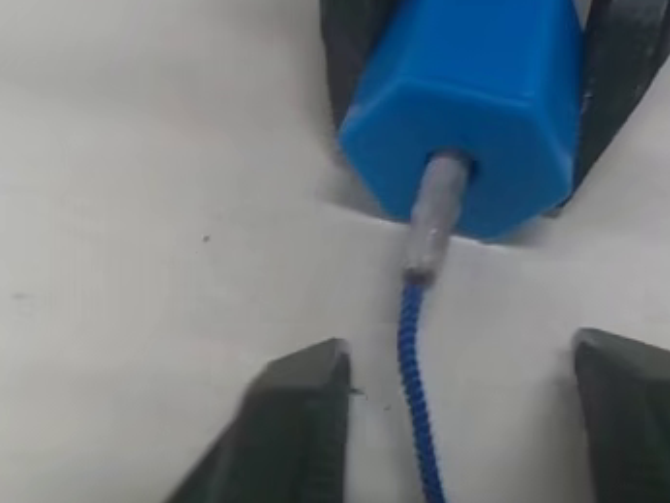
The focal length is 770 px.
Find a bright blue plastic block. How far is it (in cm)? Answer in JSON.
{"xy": [471, 74], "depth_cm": 9.3}
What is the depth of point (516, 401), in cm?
10.1
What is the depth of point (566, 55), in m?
0.10
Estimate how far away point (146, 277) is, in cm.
10.8
